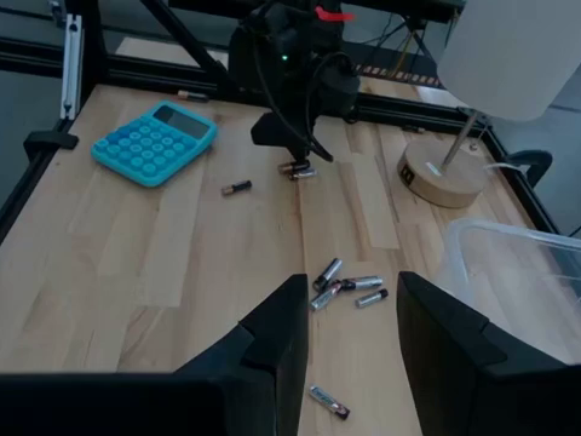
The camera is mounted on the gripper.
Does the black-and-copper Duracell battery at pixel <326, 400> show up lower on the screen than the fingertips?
Yes.

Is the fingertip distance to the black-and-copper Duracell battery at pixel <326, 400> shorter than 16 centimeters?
No.

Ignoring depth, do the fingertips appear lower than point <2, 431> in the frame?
No.

